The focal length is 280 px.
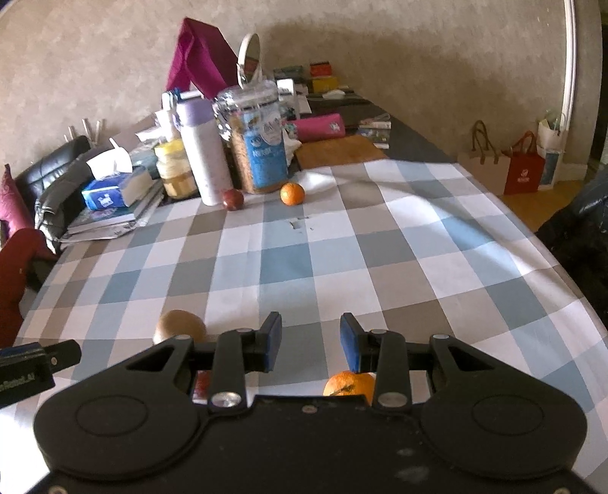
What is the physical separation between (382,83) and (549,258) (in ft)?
4.61

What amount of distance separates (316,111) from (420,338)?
2.864ft

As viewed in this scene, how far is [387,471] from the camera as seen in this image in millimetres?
36

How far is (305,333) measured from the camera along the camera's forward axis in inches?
10.54

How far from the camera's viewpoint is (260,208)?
452 millimetres

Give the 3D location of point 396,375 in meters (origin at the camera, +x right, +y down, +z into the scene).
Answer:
(0.021, 0.032, 0.065)

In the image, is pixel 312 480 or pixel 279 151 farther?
pixel 279 151

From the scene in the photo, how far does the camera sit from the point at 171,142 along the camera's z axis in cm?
48.4

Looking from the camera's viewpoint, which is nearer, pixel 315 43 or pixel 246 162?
pixel 246 162

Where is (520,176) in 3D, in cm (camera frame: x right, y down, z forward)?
(150.3, -51.7, 158.1)

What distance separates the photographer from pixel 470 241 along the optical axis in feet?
1.09

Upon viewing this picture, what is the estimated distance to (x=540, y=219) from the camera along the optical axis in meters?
1.42

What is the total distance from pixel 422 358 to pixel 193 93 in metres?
0.94

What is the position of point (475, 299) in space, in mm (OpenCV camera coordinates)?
(178, 55, 266)

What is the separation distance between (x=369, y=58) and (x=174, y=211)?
1343 mm

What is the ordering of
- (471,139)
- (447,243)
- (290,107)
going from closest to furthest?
(447,243)
(290,107)
(471,139)

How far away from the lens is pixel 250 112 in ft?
1.28

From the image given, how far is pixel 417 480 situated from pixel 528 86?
2278mm

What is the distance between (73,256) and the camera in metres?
0.43

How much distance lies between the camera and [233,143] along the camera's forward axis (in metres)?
0.43

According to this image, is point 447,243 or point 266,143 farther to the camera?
point 266,143

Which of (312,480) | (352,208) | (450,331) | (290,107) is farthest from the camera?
(290,107)

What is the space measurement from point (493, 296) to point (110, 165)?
0.73 m
